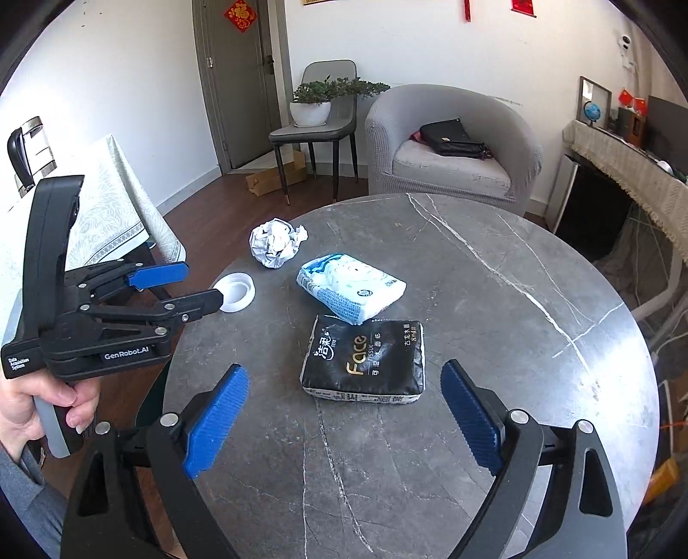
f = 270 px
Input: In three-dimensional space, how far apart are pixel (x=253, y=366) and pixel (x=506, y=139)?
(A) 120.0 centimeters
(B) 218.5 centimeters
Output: A
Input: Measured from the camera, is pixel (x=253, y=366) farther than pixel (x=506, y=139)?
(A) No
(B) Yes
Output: A
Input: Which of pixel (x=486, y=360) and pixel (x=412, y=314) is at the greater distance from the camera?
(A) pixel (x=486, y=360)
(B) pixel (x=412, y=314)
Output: B
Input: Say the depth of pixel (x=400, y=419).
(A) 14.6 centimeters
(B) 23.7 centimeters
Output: A
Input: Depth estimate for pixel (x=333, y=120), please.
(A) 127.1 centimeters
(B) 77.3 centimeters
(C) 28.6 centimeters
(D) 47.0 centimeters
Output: A
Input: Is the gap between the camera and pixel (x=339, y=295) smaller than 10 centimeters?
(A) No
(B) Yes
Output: A
